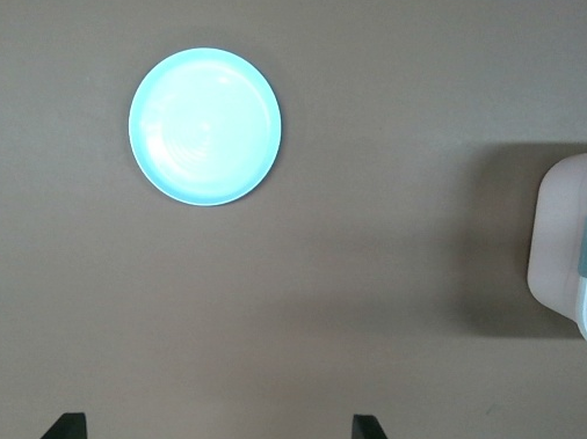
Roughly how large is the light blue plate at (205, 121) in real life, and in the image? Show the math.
Physical size ~ 18.3 cm
Edges: (150, 72), (259, 181)
Size in the image = sqrt((259 - 150)**2 + (181 - 72)**2) = 154 px
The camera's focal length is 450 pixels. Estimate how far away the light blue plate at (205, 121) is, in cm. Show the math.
Distance = focal length * physical size / size in the image = 450 * 18.3 / 154 = 53.5 cm
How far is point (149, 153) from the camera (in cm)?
55.8
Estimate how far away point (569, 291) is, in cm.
49.0
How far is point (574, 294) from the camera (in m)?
0.48
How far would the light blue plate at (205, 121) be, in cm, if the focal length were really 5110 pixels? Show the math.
Distance = focal length * physical size / size in the image = 5110 * 18.3 / 154 = 607.2 cm
